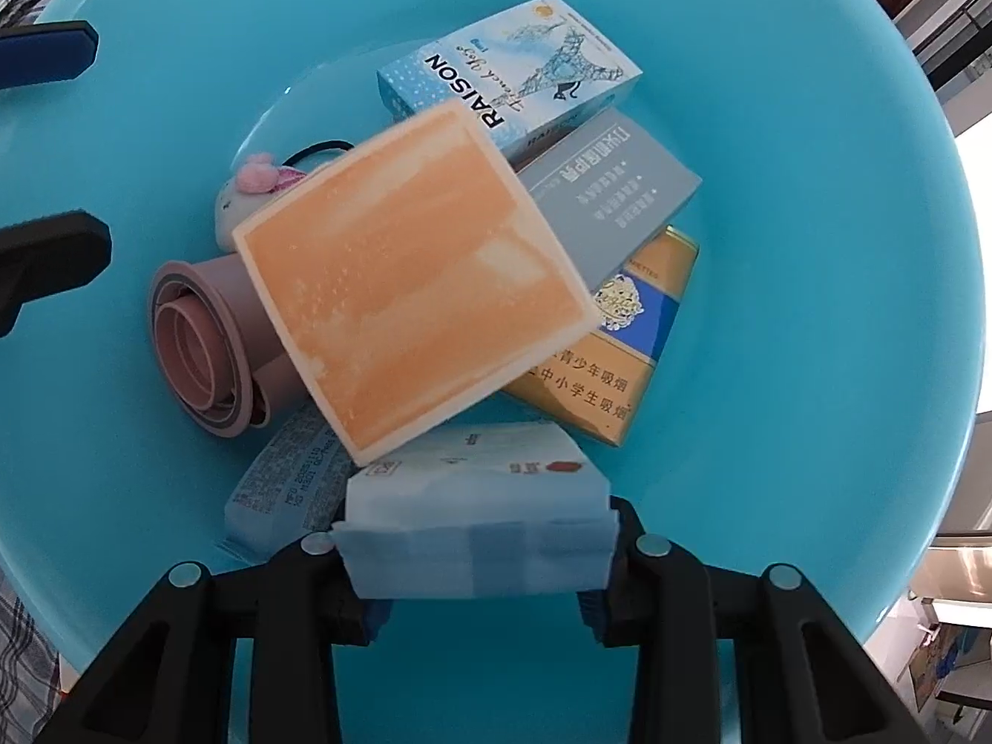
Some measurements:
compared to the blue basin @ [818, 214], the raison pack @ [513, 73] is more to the left in this shot.
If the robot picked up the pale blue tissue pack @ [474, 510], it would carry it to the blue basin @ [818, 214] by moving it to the right in the frame.
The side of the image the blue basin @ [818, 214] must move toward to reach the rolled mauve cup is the left.
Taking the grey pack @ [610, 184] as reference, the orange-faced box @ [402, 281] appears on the left side in the photo.
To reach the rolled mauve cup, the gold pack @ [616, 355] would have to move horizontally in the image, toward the left.
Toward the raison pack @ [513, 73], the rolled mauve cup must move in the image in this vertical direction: up.
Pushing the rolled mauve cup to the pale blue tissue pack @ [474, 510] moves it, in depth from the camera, closer
